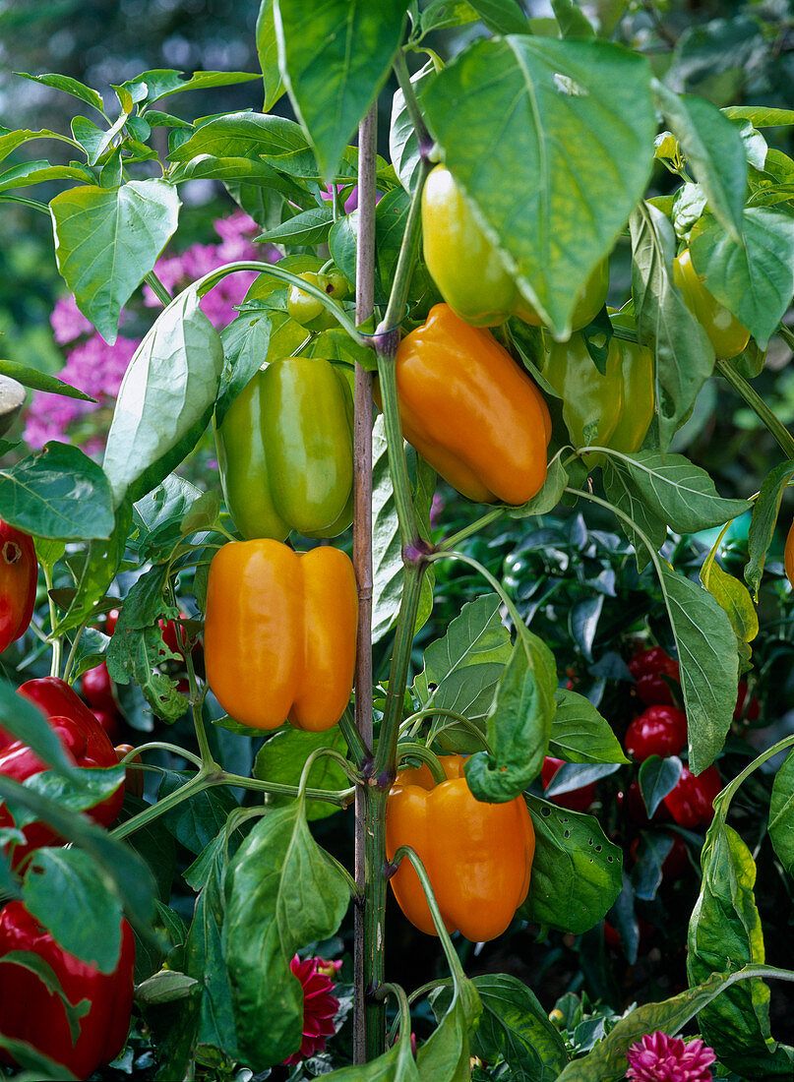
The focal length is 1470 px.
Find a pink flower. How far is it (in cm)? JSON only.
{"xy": [314, 1006], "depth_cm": 91.7}
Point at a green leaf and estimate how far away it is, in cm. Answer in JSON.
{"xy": [547, 154], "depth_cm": 61.1}
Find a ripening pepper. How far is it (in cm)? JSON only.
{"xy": [471, 410], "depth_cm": 74.6}
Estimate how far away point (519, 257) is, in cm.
59.8
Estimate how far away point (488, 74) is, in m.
0.631
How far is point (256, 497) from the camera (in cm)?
78.8
